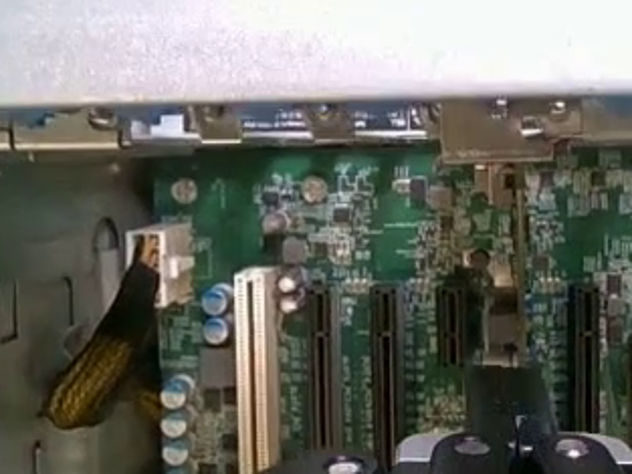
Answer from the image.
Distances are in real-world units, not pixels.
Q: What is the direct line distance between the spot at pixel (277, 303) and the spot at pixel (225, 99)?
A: 0.164 m
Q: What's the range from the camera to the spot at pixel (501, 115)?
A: 0.136 m
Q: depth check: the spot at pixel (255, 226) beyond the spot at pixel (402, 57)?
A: yes
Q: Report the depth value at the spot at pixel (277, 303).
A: 0.261 m
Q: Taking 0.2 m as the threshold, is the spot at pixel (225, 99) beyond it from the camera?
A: no
